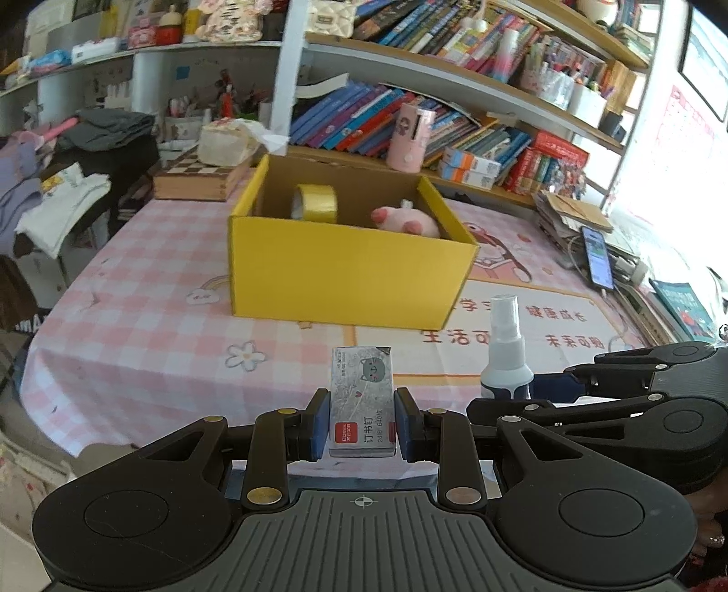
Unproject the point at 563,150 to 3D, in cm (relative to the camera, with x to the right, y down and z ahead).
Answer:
(59.3, -49.3, 80.6)

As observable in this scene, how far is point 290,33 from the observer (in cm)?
51.1

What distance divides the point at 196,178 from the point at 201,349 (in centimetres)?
36.7

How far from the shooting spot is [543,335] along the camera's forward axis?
438 mm

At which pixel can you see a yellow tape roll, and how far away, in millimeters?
(316, 203), 411 millimeters

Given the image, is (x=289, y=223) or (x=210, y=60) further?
(x=210, y=60)

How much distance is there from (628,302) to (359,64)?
925 millimetres

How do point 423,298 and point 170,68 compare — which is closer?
point 423,298

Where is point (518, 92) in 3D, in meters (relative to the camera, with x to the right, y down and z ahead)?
(0.370, -0.539, 0.634)

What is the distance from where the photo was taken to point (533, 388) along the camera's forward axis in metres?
0.18

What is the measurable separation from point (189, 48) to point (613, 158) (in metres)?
1.35

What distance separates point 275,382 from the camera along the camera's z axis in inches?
11.62

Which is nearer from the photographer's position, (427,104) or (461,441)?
(461,441)

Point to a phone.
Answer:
(597, 255)

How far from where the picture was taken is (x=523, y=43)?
58.1 cm

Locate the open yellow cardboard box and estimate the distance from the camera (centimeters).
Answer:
(346, 277), 32.8 centimeters

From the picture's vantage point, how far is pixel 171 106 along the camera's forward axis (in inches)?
27.00

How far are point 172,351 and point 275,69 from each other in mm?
881

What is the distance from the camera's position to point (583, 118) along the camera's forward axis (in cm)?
64.6

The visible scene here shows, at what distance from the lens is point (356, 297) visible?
1.138 ft

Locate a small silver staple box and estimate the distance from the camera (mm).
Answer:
(361,400), 147 mm

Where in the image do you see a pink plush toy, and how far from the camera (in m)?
(405,221), 0.376 m

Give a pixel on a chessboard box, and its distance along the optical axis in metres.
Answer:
(196,177), 0.507 metres
